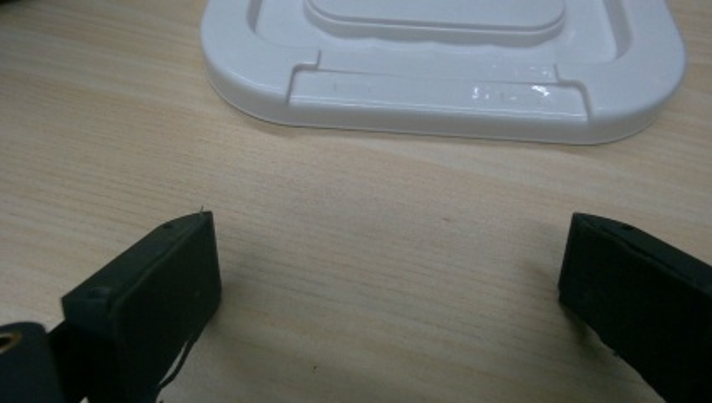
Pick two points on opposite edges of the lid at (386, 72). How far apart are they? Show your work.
Actual size ≈ 15.6 cm
Endpoints: (209, 72), (684, 72)
Size in pixels = 684 - 209 = 475 px
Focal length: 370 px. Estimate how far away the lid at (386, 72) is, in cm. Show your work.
Depth = focal length · actual size / size in pixels = 370 · 15.6 / 475 = 12.2 cm
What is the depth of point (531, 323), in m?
0.09
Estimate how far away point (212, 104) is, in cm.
12.8
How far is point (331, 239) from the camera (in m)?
0.10
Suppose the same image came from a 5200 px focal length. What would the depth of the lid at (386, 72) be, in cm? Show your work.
Depth = focal length · actual size / size in pixels = 5200 · 15.6 / 475 = 170.8 cm
